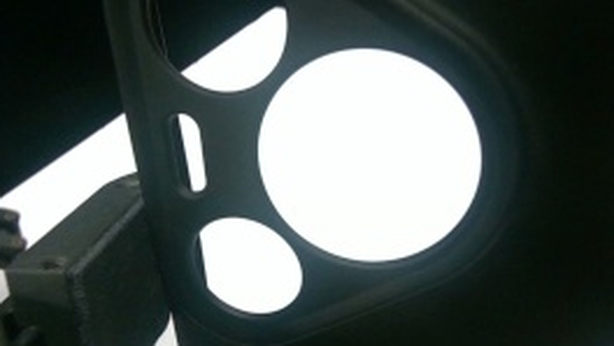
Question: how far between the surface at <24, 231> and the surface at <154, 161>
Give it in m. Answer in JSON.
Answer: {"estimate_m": 0.443}

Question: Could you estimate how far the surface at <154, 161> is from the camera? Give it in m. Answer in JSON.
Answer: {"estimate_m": 0.080}

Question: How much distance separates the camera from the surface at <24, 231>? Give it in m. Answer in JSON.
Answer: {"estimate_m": 0.458}

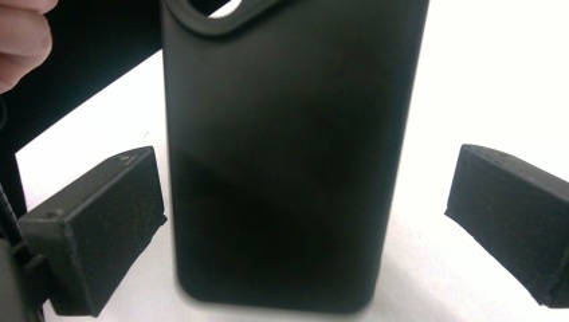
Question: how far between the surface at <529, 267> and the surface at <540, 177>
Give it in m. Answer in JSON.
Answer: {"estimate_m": 0.022}

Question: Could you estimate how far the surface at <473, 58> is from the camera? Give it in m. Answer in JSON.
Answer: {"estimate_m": 0.221}

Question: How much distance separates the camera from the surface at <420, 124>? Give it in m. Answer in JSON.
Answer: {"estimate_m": 0.200}

